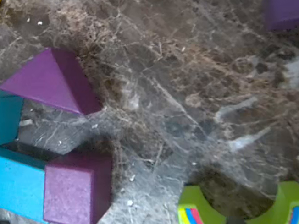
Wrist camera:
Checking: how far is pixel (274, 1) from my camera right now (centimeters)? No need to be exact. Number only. 14
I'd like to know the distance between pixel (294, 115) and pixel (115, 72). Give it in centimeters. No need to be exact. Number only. 10
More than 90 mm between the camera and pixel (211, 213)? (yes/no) yes
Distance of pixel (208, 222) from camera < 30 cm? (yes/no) yes
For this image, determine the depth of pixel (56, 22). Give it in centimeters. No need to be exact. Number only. 19
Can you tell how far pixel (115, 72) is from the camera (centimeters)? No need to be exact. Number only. 19
